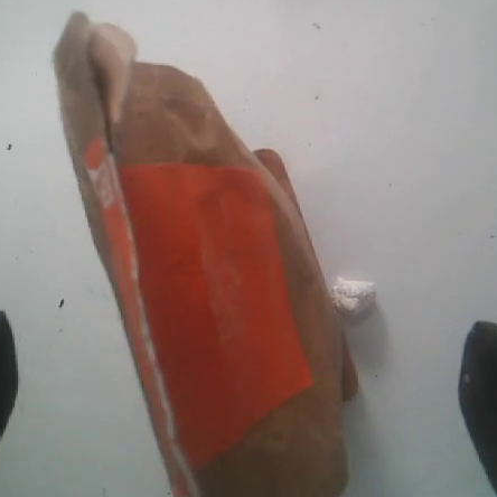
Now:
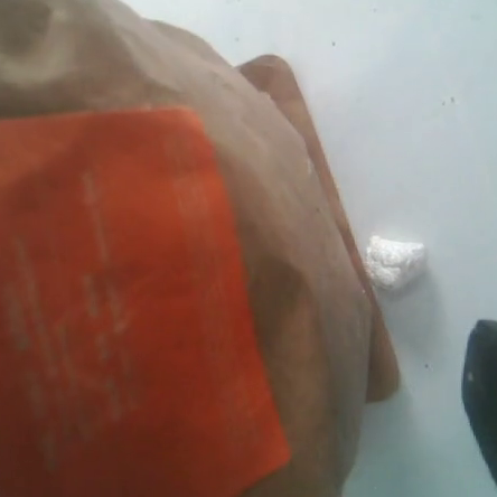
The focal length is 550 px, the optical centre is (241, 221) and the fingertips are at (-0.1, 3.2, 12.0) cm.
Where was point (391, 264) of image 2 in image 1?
[352, 295]
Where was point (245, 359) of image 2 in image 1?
[287, 318]
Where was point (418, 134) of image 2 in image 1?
[367, 207]
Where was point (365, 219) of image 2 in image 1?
[331, 265]
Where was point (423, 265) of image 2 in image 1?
[374, 299]
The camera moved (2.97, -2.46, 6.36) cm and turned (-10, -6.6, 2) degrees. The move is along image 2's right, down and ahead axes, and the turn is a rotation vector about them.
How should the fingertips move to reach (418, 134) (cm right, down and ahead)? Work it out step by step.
In image 1: (367, 207)
Lens distortion: small
Corrected for the turn = (367, 207) rotated by (10, 6.6, -2) degrees = (437, 101)
Shift in y = 101 - 134 = -33 px
Pixels from centre = 101 - 221 = -120 px
Depth = (focal length * move down - pixels from centre * move ahead) / shift = (550 * (-2.46) - (-120) * 6.36) / (-33) = (-1353 - (-763.2)) / (-33) = -589.8 / (-33) = 17.9 cm
Right of the camera = (x - centre x) * depth / focal length = (418 - 241) * 17.9 / 550 = 5.8 cm
Down from the camera = (y - centre y) * depth / focal length = (134 - 221) * 17.9 / 550 = -2.8 cm
Offset = (right, down, depth) - fingertips = (5.8, -2.8, 17.9) - (-0.1, 3.2, 12.0) = (5.9, -6.0, 5.9) cm
Between the fingers? no
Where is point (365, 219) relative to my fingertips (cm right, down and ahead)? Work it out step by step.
In image 1: (331, 265)
Lens distortion: small
Corrected for the turn = (331, 265) rotated by (10, 6.6, -2) degrees = (398, 164)
Shift in y = 164 - 219 = -55 px
Pixels from centre = 164 - 221 = -57 px
Depth = (focal length * move down - pixels from centre * move ahead) / shift = (550 * (-2.46) - (-57) * 6.36) / (-55) = (-1353 - (-362.52)) / (-55) = -990.48 / (-55) = 18.0 cm
Right of the camera = (x - centre x) * depth / focal length = (365 - 241) * 18.0 / 550 = 4.1 cm
Down from the camera = (y - centre y) * depth / focal length = (219 - 221) * 18.0 / 550 = -0.1 cm
Offset = (right, down, depth) - fingertips = (4.1, -0.1, 18.0) - (-0.1, 3.2, 12.0) = (4.2, -3.3, 6.0) cm
Between the fingers? no
